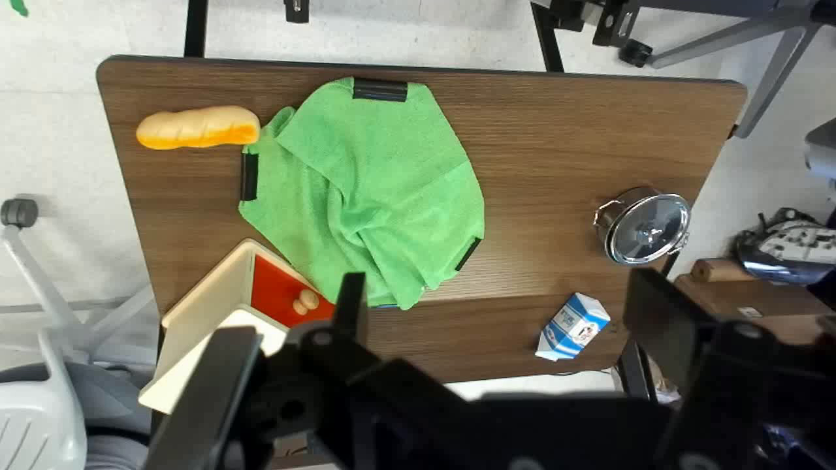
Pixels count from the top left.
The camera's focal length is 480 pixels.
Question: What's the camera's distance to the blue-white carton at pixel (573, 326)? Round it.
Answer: 0.65 m.

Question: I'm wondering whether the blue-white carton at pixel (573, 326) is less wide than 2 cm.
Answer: No.

